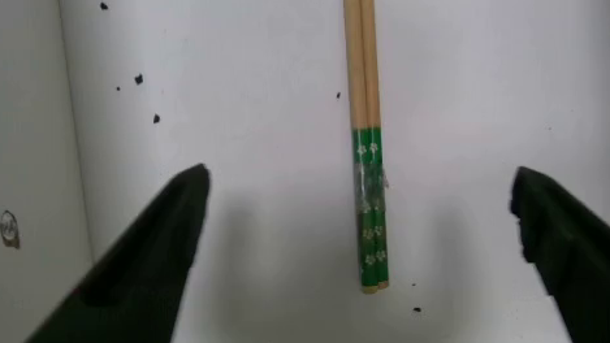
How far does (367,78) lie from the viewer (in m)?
0.207

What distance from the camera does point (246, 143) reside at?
0.661ft

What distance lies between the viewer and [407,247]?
8.19 inches

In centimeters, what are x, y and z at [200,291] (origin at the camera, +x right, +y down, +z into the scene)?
(-4.8, 5.5, 19.5)

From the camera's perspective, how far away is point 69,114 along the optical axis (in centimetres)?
17.8

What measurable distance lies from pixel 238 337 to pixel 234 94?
0.372 ft

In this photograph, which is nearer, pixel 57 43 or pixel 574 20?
pixel 57 43

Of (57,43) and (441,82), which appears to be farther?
(441,82)

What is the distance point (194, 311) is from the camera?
0.635 feet

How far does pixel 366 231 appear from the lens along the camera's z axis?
19.9cm

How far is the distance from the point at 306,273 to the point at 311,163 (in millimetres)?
53

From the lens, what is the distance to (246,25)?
0.204 meters

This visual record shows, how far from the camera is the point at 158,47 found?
198mm

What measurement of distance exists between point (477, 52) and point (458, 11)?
24 millimetres

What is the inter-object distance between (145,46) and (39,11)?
0.137ft

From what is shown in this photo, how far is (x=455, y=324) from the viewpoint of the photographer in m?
0.208

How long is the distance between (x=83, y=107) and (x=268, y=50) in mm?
84

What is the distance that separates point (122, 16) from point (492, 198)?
197 millimetres

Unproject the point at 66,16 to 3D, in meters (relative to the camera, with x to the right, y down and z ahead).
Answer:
(-0.100, -0.065, 0.187)

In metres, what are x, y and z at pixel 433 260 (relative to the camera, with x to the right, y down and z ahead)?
(0.065, 0.045, 0.209)
